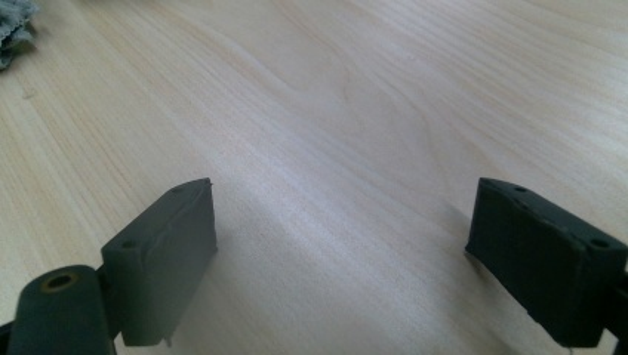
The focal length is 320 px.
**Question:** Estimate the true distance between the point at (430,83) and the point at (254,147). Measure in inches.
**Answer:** 3.1

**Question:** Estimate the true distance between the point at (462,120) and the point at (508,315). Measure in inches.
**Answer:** 2.8

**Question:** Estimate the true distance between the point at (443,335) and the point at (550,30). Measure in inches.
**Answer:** 5.8

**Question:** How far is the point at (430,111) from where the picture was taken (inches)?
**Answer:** 5.0

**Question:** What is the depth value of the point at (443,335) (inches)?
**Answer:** 3.5

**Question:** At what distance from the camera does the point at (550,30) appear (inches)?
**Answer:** 5.9

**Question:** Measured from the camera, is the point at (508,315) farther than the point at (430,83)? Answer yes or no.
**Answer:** No

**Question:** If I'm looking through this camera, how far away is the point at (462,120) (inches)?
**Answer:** 4.9

